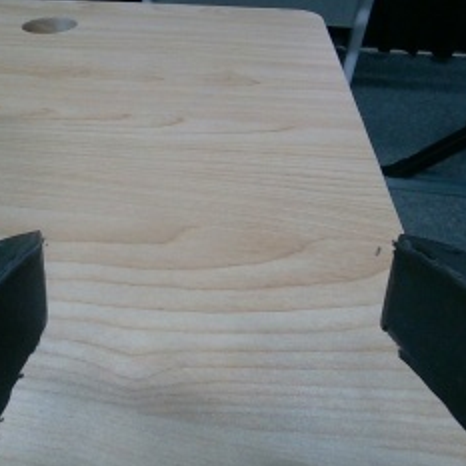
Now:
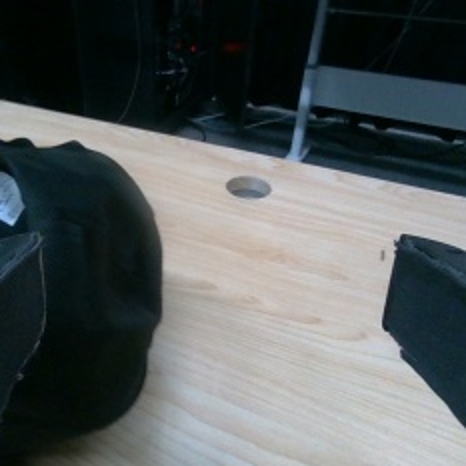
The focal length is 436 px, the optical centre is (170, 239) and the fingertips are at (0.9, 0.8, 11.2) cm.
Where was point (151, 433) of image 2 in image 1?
out of view
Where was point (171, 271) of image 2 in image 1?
out of view
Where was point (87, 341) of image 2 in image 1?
out of view
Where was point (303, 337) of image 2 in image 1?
[107, 132]
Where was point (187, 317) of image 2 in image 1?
out of view
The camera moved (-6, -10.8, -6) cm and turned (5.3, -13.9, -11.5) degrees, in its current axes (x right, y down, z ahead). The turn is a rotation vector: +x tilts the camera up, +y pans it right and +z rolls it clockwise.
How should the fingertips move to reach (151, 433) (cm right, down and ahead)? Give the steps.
Match in image 1: out of view, so can't triangulate
Depth ≈ 25.4 cm
Right of the camera = (x − centre x) × depth / focal length = (151 − 170) × 25.4 / 436 = -1.1 cm
Down from the camera = (y − centre y) × depth / focal length = (433 − 239) × 25.4 / 436 = 11.3 cm
Offset = (right, down, depth) − fingertips = (-1.1, 11.3, 25.4) − (0.9, 0.8, 11.2) = (-2.0, 10.5, 14.2) cm
Is that point where the fingertips would close? no
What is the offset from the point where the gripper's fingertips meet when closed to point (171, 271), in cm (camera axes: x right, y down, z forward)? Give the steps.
Match in image 1: out of view, so can't triangulate
Depth ≈ 36.8 cm
Right of the camera = (x − centre x) × depth / focal length = (171 − 170) × 36.8 / 436 = 0.1 cm
Down from the camera = (y − centre y) × depth / focal length = (271 − 239) × 36.8 / 436 = 2.7 cm
Offset = (right, down, depth) − fingertips = (0.1, 2.7, 36.8) − (0.9, 0.8, 11.2) = (-0.8, 1.9, 25.6) cm
Is that point where the fingertips would close? no
